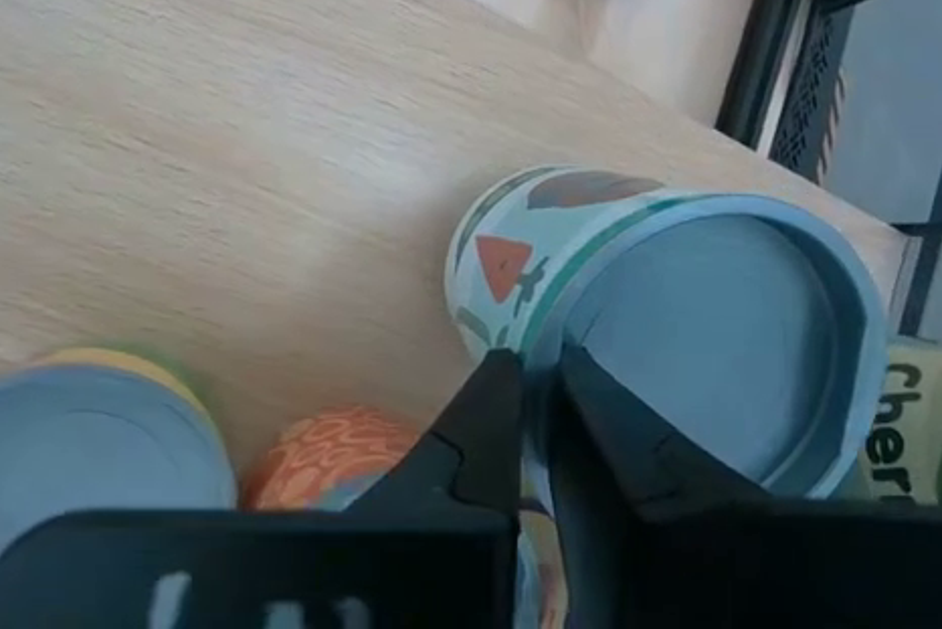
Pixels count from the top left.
If a loop walks image rows from top to bottom, which of the orange can located at (336, 458) or the white-and-green can located at (694, 314) does it hit first?
the white-and-green can

In this photo, which way should my eyes move to go from the orange can located at (336, 458) to the white-and-green can located at (694, 314), right or left?
right

Is the strip of image to the left of the white-and-green can located at (694, 314) narrower than the strip to its right?
no

